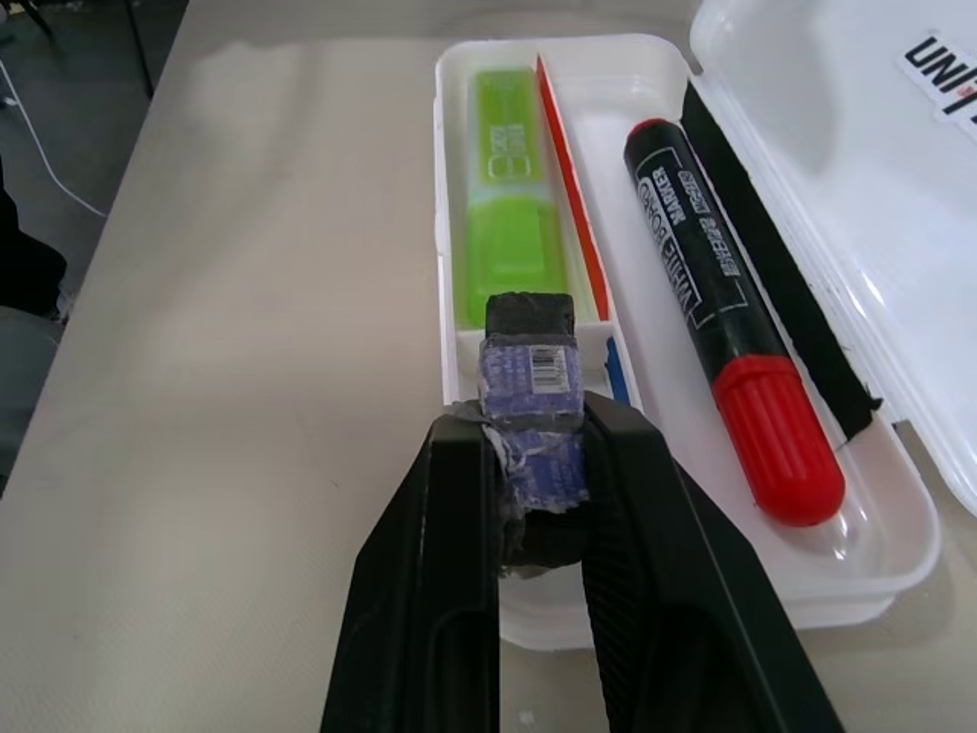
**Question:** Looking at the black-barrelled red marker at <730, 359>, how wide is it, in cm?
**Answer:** about 1.9 cm

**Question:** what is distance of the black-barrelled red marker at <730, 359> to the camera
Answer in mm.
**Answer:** about 140 mm

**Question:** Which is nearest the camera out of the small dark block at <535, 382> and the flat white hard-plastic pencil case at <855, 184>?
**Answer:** the small dark block

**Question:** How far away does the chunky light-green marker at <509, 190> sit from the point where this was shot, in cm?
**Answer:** about 17.5 cm

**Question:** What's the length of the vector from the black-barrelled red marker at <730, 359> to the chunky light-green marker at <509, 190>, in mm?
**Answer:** about 79 mm

